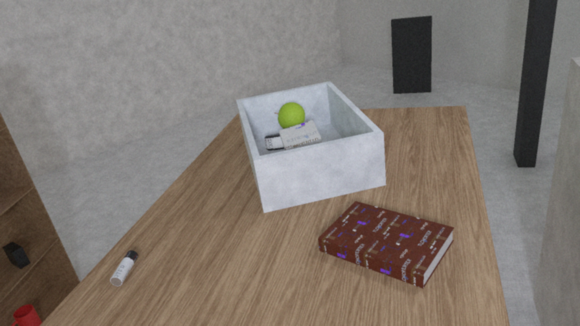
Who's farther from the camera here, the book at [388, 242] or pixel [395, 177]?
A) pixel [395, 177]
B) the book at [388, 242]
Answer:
A
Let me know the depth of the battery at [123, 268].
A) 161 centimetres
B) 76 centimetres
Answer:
B
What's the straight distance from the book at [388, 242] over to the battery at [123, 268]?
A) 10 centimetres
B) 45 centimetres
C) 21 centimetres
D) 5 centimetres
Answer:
B
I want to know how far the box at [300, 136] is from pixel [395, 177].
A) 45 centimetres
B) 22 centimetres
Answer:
B
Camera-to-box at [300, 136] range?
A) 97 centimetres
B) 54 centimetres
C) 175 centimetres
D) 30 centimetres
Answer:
A
